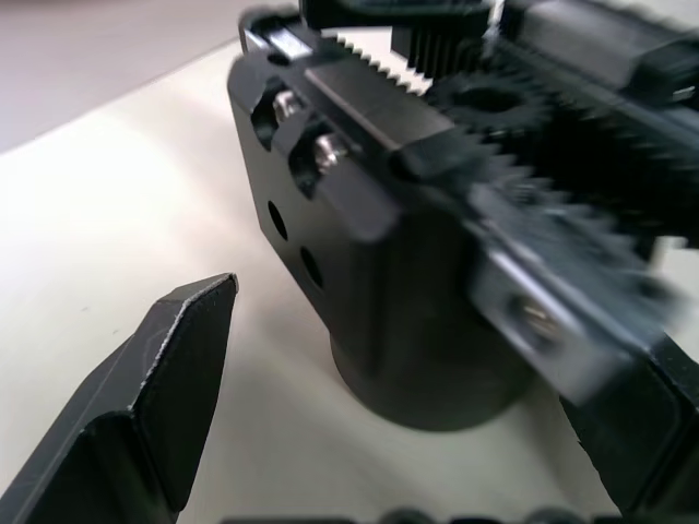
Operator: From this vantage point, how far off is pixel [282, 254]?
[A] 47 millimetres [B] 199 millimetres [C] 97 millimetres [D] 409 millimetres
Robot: [C] 97 millimetres
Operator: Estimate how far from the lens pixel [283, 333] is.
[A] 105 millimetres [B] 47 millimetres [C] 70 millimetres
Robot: [A] 105 millimetres
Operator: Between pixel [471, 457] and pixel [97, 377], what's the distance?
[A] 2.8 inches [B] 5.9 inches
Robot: [A] 2.8 inches
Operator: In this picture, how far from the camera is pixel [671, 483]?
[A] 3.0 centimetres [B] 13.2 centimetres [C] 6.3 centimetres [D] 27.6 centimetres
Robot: [C] 6.3 centimetres
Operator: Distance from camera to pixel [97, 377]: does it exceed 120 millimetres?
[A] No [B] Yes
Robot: [A] No
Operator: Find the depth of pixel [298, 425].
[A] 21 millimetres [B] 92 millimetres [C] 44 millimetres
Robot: [B] 92 millimetres
